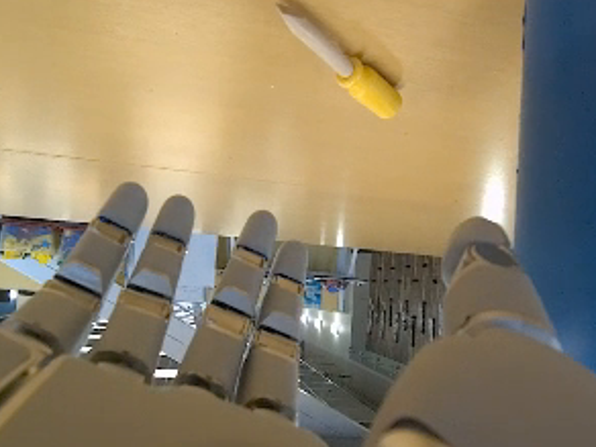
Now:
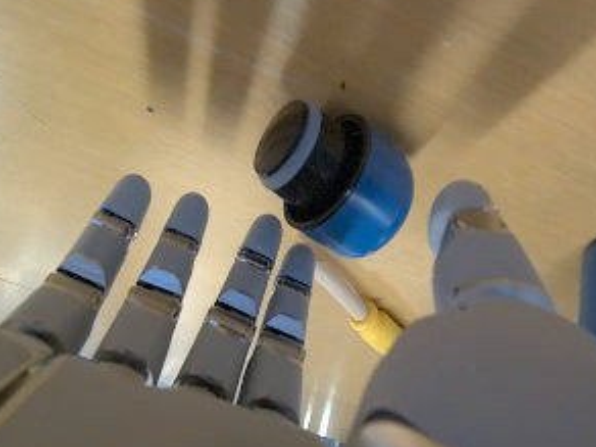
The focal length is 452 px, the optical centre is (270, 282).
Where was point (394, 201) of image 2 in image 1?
out of view
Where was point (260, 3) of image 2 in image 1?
out of view
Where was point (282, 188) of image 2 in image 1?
out of view
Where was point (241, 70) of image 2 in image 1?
out of view
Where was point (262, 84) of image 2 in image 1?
out of view
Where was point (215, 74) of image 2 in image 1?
out of view
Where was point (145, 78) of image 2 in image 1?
out of view
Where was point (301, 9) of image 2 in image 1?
out of view
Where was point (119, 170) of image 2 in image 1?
out of view
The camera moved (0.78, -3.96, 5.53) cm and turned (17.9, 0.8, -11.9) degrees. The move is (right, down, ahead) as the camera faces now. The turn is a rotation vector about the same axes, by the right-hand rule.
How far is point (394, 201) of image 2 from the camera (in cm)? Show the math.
Match in image 1: out of view, so can't triangulate
Depth ~ 15.0 cm
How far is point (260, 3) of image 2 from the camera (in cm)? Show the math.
Match in image 1: out of view, so can't triangulate
Depth ~ 13.4 cm
